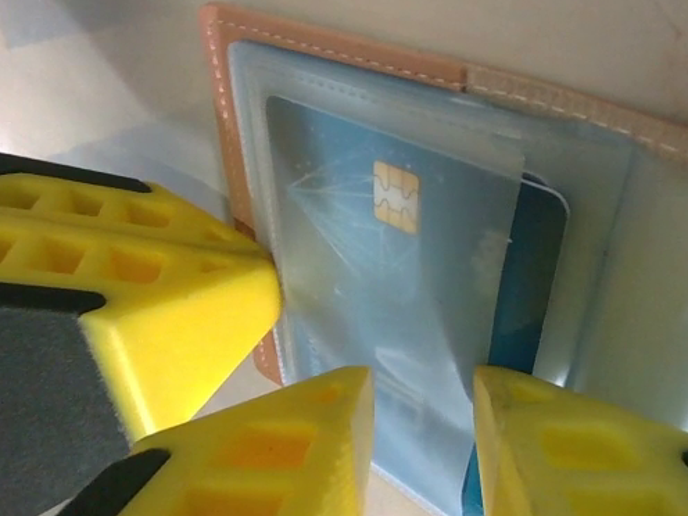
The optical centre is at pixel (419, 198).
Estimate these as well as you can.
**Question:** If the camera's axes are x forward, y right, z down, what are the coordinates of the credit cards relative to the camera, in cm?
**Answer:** [8.3, 1.8, 1.0]

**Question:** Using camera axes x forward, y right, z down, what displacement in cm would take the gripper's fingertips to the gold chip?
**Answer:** [0.2, -0.6, -3.4]

